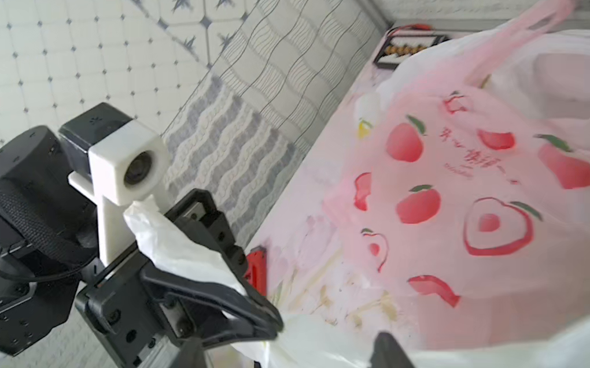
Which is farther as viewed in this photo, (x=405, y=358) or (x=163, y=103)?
(x=163, y=103)

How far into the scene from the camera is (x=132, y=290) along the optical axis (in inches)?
8.71

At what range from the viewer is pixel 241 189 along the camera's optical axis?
2.722 feet

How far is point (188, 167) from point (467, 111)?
504mm

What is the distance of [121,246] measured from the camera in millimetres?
235

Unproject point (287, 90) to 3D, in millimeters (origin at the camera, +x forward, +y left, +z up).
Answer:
(808, 18, 188)

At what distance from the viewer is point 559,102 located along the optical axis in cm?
49.9

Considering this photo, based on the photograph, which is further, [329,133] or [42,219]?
[329,133]

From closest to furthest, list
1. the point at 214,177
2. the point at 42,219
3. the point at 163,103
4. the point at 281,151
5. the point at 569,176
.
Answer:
the point at 42,219
the point at 569,176
the point at 163,103
the point at 214,177
the point at 281,151

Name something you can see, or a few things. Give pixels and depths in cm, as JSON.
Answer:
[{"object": "strawberry-print bag", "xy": [483, 182], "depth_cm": 42.3}]

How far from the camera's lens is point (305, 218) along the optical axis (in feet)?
2.38

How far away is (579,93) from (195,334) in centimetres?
51.6

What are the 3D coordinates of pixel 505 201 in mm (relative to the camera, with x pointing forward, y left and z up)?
(403, -211, -14)

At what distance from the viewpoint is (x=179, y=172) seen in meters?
0.75

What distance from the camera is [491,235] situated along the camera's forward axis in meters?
0.40

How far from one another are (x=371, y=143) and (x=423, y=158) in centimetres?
7.8

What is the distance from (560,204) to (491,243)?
69mm

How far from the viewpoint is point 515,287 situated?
0.38 metres
